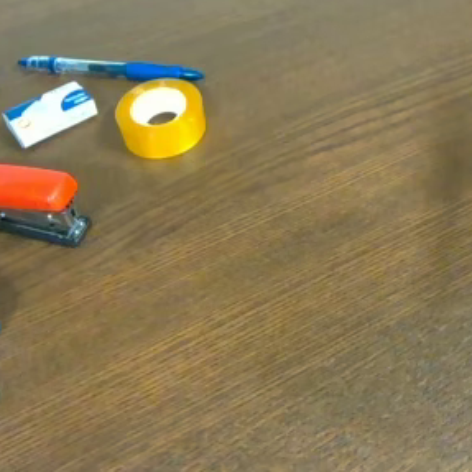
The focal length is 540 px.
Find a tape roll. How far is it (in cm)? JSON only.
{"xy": [161, 119], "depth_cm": 32.8}
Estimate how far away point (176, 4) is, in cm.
45.0
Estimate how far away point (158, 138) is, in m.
0.315
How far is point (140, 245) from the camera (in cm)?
28.1
